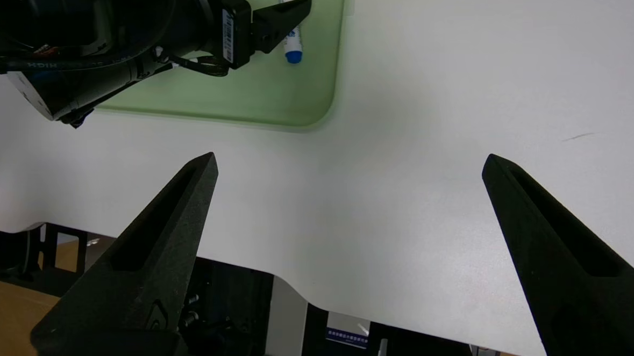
**How far away does the worktop near x=402, y=211 sit from the point where this was shot? Use a full sentence.**
The worktop near x=402, y=211 lies at roughly 0.313 m from the camera.

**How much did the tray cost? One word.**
Unknown

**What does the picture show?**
A wrist camera looks down at a white table with a green tray holding a blue-tipped white object, a black robotic device at the upper left, and two dark gripper fingers in the foreground.

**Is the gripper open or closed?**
The gripper is open.

**Tell me if the spot at pixel x=244, y=324 is nearer to the camera than 0.2 m.**
No

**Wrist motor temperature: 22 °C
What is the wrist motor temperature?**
It's 22 °C.

**From where this photo was taken, how far away is the spot at pixel x=470, y=241? Use a full sentence.**
The distance between the lens and the spot at pixel x=470, y=241 is 0.299 m.

